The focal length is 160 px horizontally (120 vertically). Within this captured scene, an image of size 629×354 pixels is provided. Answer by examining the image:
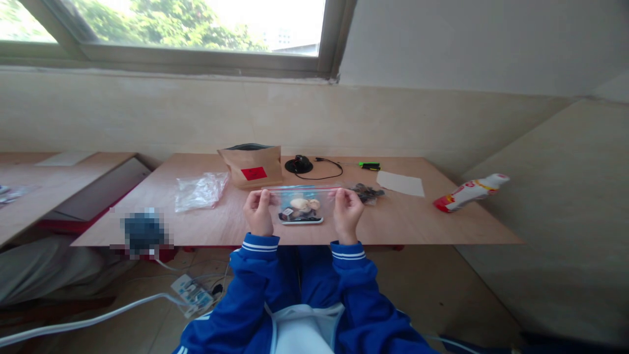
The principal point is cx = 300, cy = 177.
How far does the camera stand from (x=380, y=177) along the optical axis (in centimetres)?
65.5

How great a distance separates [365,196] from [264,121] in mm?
529

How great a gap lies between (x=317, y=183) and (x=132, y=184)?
84.2 cm

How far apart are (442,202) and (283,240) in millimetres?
539

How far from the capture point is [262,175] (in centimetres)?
51.7

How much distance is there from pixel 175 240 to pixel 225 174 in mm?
327

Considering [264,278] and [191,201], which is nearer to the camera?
[264,278]

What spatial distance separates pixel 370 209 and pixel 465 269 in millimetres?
930

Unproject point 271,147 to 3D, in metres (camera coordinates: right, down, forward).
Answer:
(-0.082, -0.114, 0.446)

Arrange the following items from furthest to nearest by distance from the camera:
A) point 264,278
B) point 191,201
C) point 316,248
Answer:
1. point 191,201
2. point 316,248
3. point 264,278

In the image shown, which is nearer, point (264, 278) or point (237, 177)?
point (264, 278)

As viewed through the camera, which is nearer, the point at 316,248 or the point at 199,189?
the point at 316,248

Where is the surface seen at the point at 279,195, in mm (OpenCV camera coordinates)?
(-44, 48, 325)

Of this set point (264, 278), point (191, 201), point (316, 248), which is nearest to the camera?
point (264, 278)

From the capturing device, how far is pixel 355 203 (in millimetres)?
312

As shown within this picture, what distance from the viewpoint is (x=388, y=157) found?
30.94 inches

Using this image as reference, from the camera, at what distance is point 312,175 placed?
647mm

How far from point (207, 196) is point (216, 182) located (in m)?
0.076

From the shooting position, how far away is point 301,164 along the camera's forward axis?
67.8cm

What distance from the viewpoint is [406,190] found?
1.948 feet

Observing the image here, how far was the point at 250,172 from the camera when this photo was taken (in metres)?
0.490

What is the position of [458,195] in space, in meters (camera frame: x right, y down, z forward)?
(0.475, 0.071, 0.471)

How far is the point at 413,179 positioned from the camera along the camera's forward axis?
65.5 centimetres
